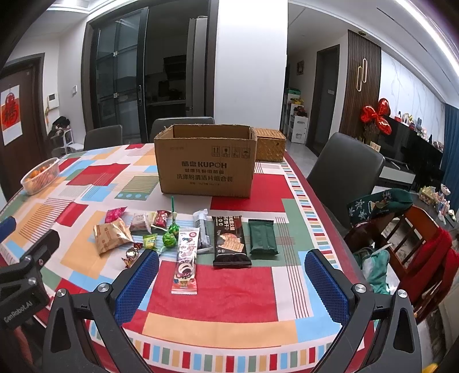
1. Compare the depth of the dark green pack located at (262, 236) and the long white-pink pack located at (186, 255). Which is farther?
The dark green pack, it's more distant.
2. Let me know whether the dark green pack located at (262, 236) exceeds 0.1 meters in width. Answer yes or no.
No
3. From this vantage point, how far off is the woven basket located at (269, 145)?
It's about 0.61 meters away.
